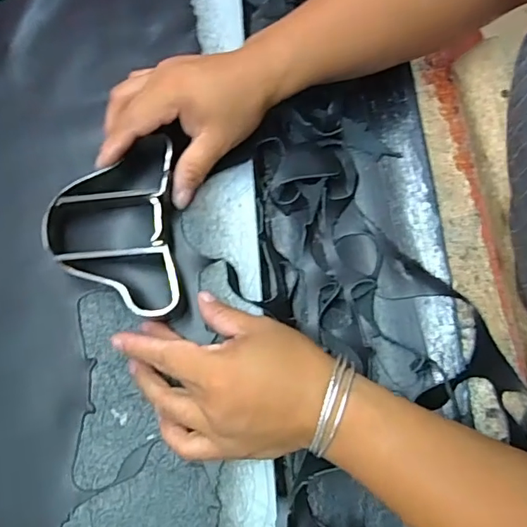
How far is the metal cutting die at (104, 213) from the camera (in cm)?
35.7
